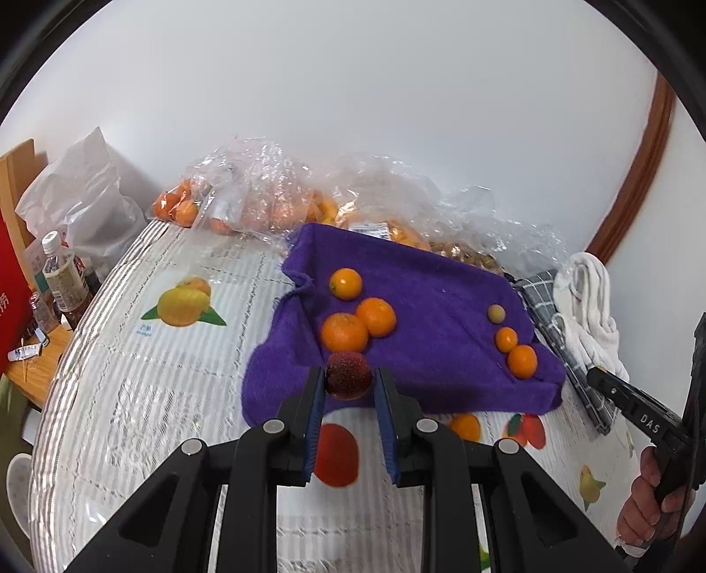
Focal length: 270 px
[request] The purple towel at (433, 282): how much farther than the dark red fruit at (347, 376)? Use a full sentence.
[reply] Compared with the dark red fruit at (347, 376), the purple towel at (433, 282) is farther from the lens by 0.251 meters.
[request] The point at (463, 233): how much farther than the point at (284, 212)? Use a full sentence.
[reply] Compared with the point at (284, 212), the point at (463, 233) is farther from the lens by 0.079 meters.
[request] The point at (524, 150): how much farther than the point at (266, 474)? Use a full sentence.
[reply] Compared with the point at (266, 474), the point at (524, 150) is farther from the lens by 0.310 meters.
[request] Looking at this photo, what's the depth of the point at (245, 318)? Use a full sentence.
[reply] The point at (245, 318) lies at roughly 0.243 meters from the camera.
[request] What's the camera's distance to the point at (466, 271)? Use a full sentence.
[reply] The point at (466, 271) appears at a camera distance of 0.377 meters.
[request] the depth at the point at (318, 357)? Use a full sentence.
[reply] In this image, the depth of the point at (318, 357) is roughly 0.223 meters.
